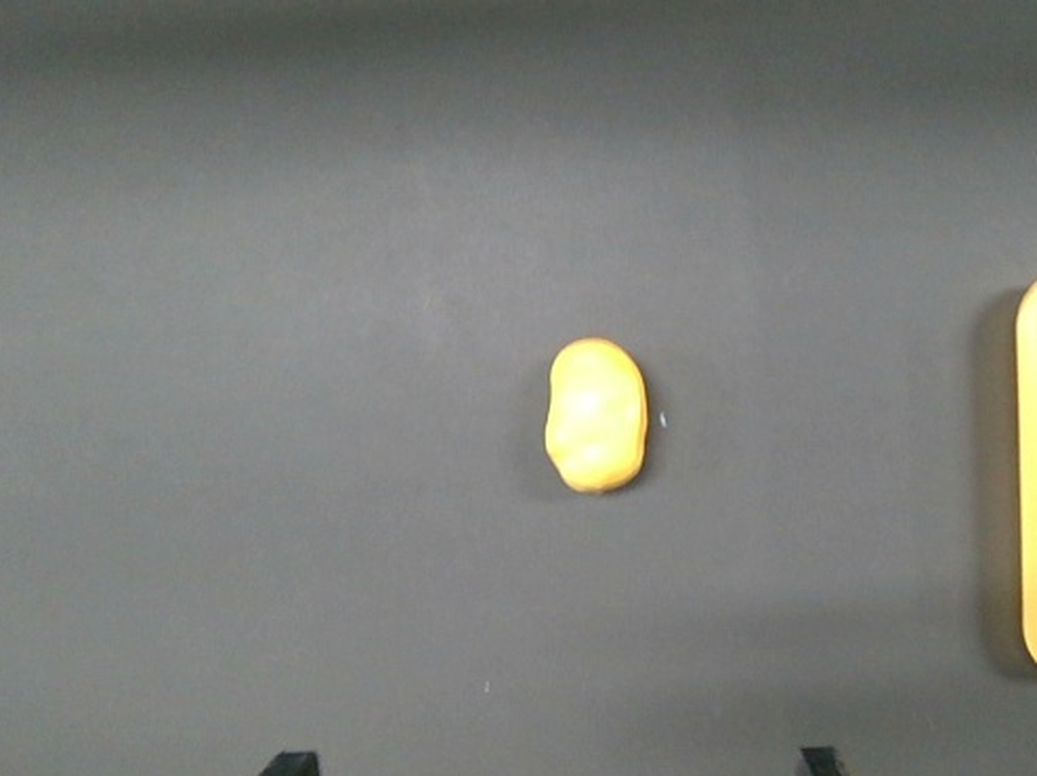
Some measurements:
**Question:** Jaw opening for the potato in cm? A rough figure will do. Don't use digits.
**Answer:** six centimetres

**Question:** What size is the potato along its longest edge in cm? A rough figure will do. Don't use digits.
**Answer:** ten centimetres

